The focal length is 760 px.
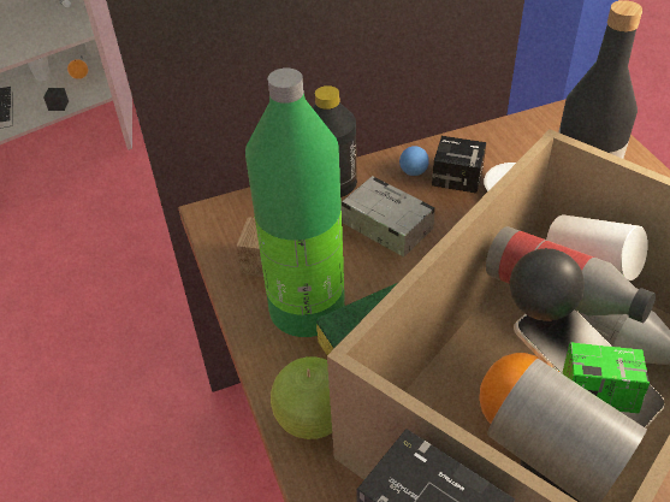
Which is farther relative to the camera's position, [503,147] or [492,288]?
[503,147]

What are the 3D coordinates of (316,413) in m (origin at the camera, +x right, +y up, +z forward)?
(-0.017, -0.153, 0.720)

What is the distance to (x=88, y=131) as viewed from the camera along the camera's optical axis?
7.691 feet

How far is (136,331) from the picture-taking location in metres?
1.802

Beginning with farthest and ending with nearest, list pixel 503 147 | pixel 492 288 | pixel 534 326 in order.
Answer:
pixel 503 147 → pixel 492 288 → pixel 534 326

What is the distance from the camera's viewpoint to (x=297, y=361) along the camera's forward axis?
75.2 cm

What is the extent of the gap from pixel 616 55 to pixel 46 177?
181.5 cm

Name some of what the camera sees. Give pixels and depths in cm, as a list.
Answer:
- ball (414, 160): 101.1 cm
- bottle (296, 207): 71.4 cm
- box (387, 216): 93.3 cm

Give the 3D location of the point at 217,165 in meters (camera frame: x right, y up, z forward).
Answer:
(-0.194, 0.141, 1.260)

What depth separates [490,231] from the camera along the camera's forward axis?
0.788 metres

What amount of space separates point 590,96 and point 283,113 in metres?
0.340

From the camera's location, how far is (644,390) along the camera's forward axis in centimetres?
65.8

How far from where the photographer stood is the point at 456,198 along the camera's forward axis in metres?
1.006

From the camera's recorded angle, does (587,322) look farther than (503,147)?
No

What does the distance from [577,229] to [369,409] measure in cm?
31.5

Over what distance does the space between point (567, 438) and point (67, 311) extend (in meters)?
1.512

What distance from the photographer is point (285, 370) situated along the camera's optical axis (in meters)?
0.748

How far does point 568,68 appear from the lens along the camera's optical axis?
6.420 feet
